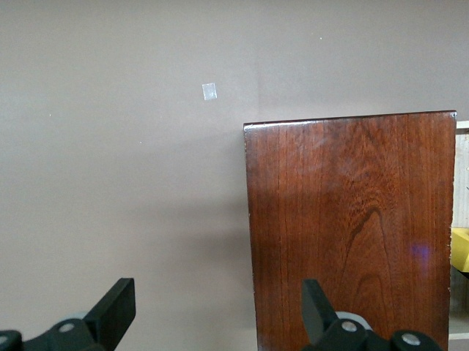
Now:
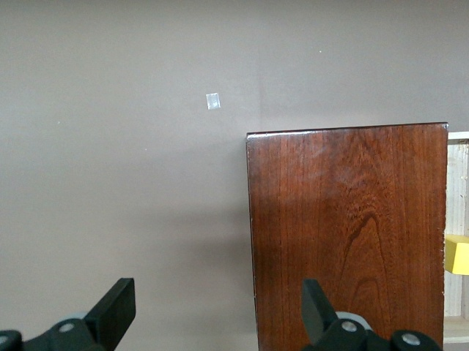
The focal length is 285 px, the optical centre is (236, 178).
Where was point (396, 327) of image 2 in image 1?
[400, 325]
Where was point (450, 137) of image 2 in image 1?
[458, 127]
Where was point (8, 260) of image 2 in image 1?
[2, 257]
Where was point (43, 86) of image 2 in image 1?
[33, 77]
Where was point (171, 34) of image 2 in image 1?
[164, 22]
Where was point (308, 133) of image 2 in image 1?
[308, 123]
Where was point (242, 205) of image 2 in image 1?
[241, 199]
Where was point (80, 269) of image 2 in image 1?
[76, 265]
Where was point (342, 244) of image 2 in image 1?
[344, 239]
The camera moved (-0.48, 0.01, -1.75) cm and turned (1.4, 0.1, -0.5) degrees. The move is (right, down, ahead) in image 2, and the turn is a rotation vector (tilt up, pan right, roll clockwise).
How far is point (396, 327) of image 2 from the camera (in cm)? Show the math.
Match in image 1: (400, 325)
Lens distortion: small
Without the rotation = (400, 325) rotated by (-1.4, -0.1, 0.5) degrees = (400, 335)
Disparity in y = 335 - 327 = 8 px, too small to triangulate
Estimated depth ~ 38.8 cm
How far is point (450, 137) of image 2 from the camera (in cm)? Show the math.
Match in image 1: (458, 127)
Lens distortion: small
Without the rotation = (458, 127) rotated by (-1.4, -0.1, 0.5) degrees = (457, 136)
Disparity in x = 457 - 450 = 7 px, too small to triangulate
Estimated depth ~ 41.5 cm
